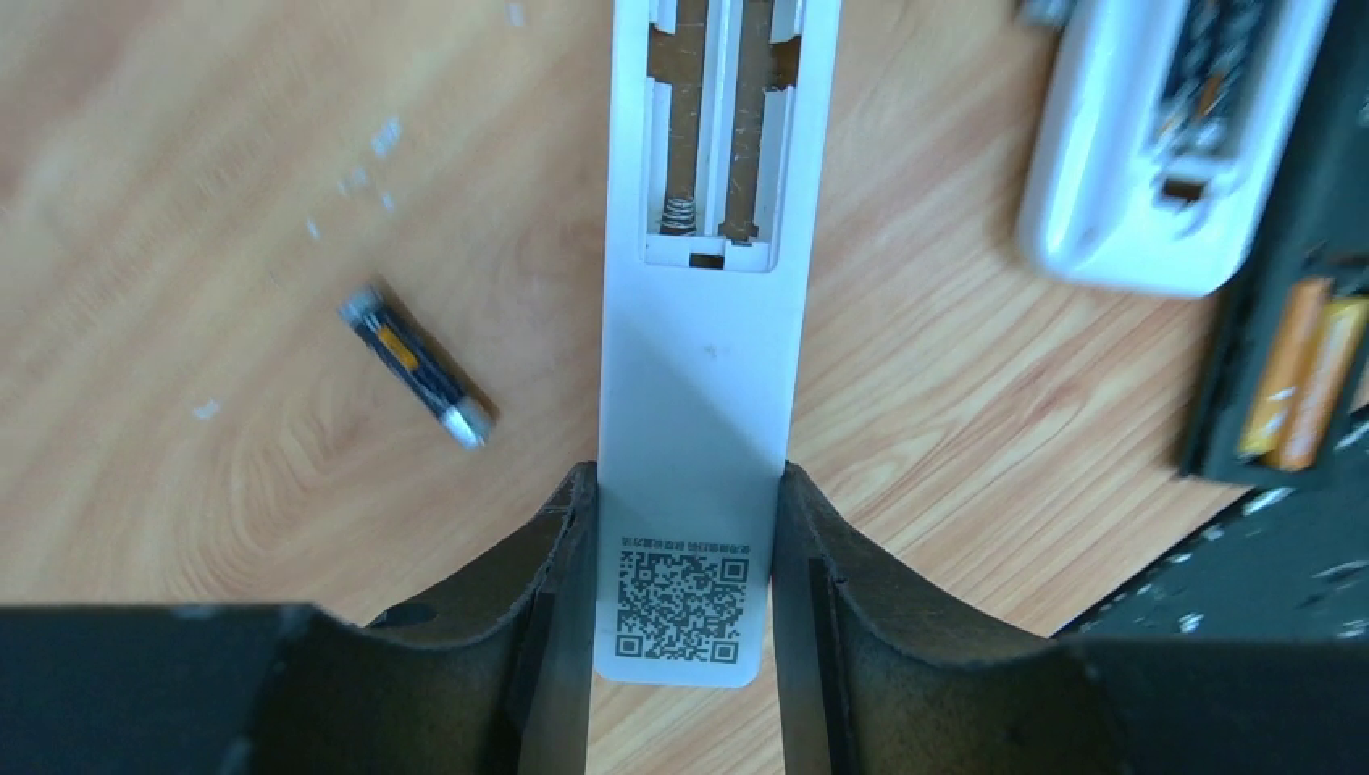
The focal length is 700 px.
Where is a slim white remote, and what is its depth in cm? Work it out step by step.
Location: (711, 323)
Opposite edges: (602, 336), (799, 344)
Apparent size = sqrt((799 - 602)^2 + (344 - 336)^2) = 197 px
Real size: about 3.4 cm
Depth = focal length * real size / apparent size = 700 * 3.4 / 197 = 12.1 cm
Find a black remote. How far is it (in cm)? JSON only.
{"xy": [1276, 291], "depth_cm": 15.9}
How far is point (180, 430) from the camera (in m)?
0.167
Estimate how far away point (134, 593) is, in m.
0.178
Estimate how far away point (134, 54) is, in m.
0.144
